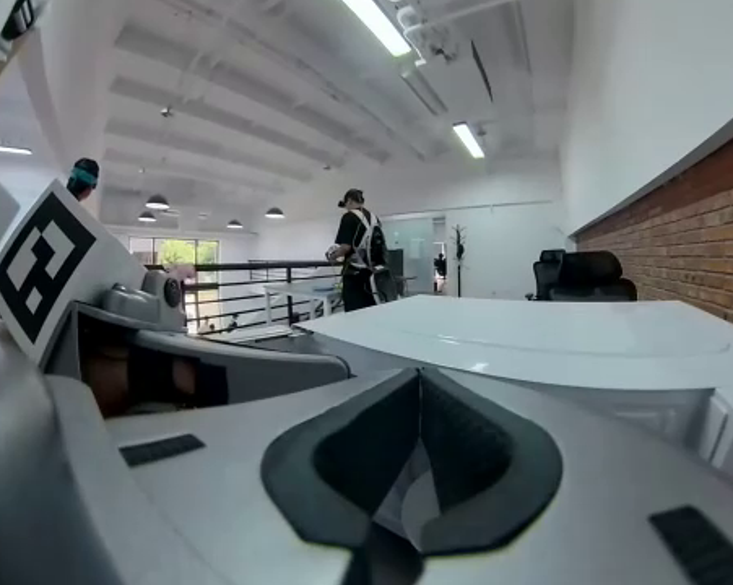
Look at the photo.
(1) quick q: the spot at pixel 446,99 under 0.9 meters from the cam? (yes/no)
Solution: no
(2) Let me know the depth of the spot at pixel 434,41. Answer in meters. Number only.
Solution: 1.364
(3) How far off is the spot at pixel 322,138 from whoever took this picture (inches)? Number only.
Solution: 173.3
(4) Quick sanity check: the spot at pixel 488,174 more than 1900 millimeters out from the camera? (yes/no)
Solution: yes
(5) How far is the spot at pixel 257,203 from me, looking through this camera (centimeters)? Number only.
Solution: 626.2
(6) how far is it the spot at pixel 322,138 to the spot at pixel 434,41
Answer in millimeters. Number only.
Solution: 3503
